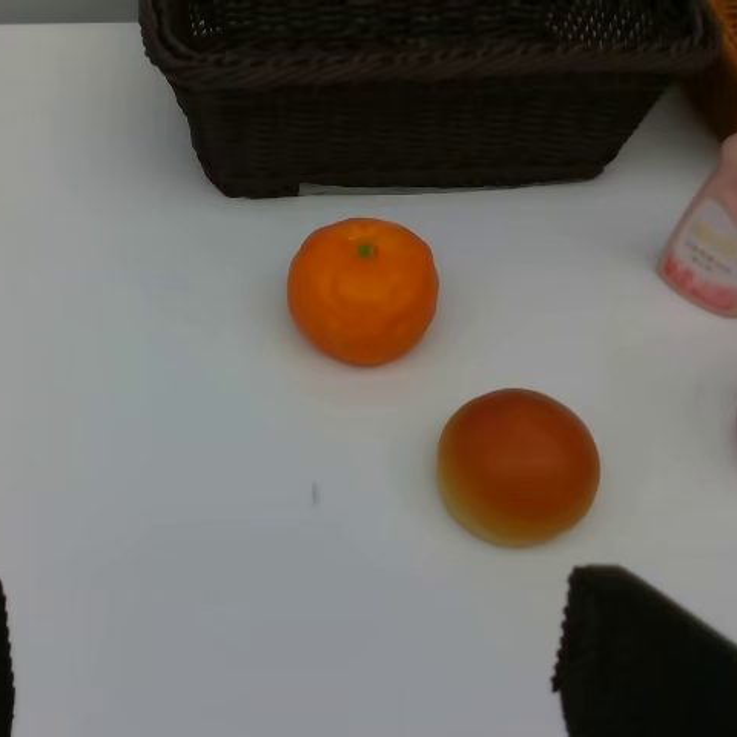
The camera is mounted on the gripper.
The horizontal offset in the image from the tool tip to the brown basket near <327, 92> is 3 centimetres to the right.
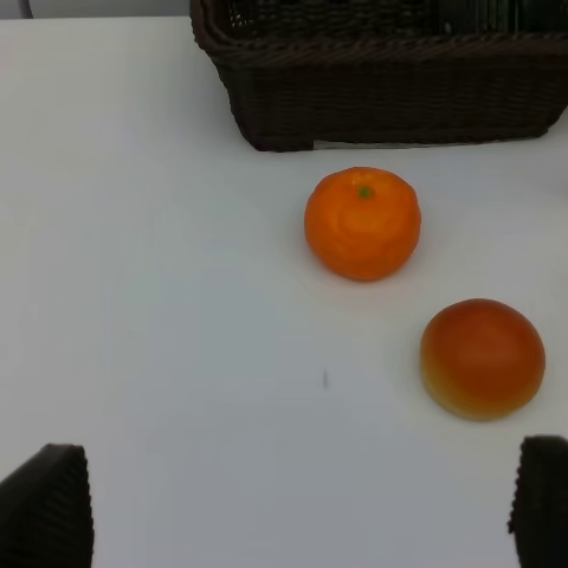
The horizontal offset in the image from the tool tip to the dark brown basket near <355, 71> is 4 centimetres to the right.
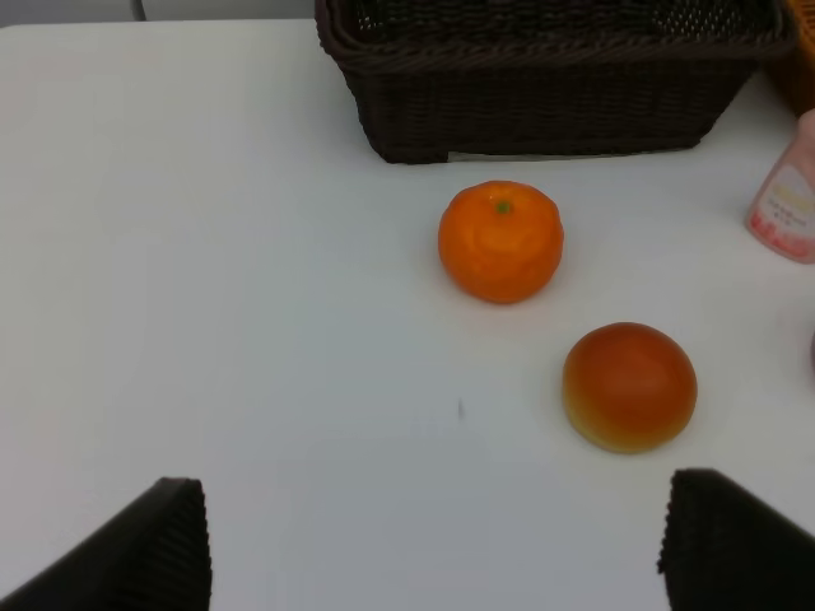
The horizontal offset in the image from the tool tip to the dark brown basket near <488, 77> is 4 centimetres to the right.
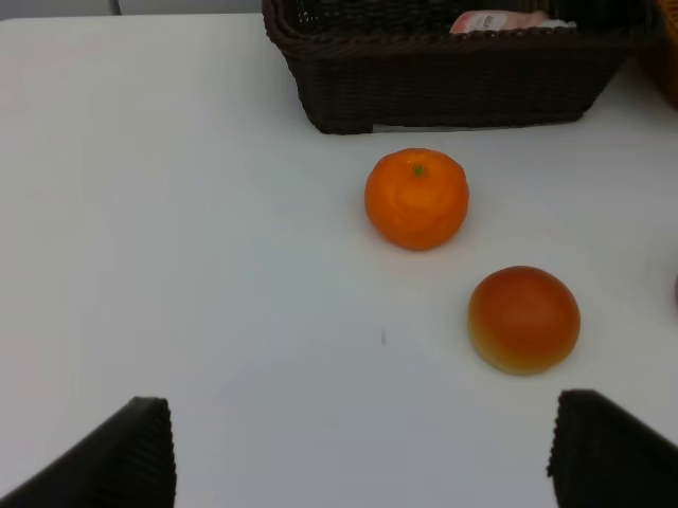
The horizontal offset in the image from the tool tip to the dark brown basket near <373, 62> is 2 centimetres to the right.
